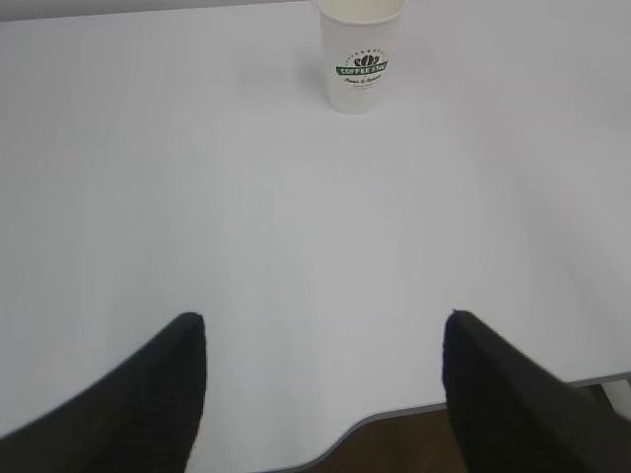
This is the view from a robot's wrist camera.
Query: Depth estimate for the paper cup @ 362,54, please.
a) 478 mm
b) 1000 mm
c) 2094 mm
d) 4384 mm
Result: a) 478 mm
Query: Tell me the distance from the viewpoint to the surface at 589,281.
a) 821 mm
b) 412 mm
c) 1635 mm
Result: b) 412 mm
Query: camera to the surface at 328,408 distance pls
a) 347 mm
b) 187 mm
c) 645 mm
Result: a) 347 mm
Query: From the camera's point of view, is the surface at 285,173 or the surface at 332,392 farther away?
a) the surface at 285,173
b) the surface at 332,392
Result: a) the surface at 285,173
